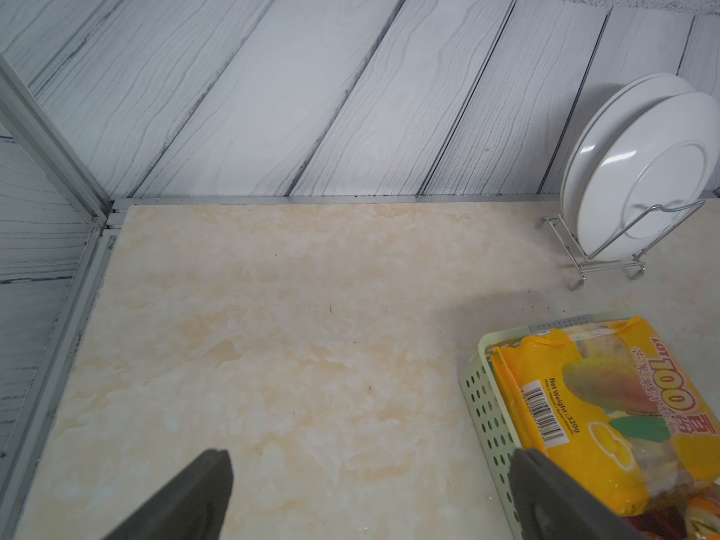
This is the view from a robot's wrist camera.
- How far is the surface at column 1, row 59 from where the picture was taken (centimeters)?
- Roughly 33.1 centimeters.
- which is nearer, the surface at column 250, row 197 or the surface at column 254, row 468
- It's the surface at column 254, row 468.
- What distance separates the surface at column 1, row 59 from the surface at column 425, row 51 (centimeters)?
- It comes to 45.8 centimeters.
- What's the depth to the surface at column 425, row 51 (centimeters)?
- Roughly 37.5 centimeters.
